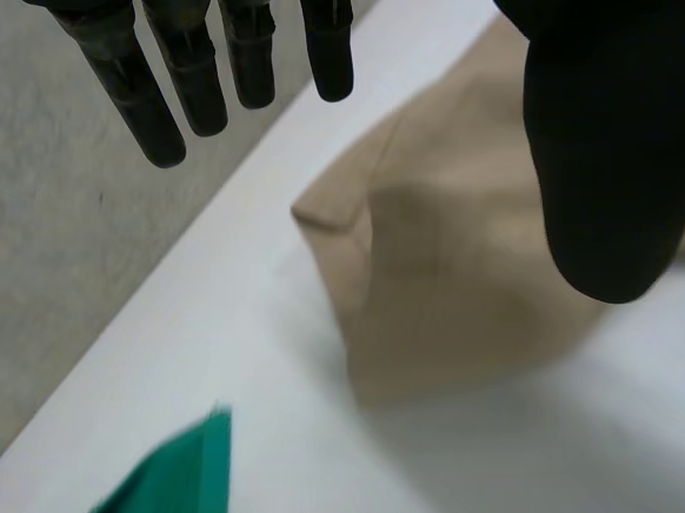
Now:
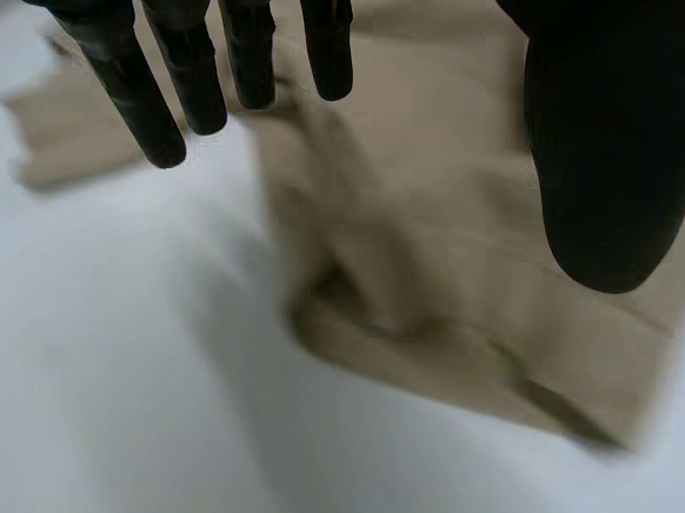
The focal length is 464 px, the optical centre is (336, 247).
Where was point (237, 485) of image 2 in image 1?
out of view
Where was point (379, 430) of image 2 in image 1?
out of view
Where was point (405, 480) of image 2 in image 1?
out of view
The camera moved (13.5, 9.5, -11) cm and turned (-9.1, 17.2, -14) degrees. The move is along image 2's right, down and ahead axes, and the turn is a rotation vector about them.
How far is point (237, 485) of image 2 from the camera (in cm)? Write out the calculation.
In image 1: out of view, so can't triangulate
Estimated depth ≈ 18.7 cm
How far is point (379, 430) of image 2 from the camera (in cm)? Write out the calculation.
In image 1: out of view, so can't triangulate
Estimated depth ≈ 19.1 cm
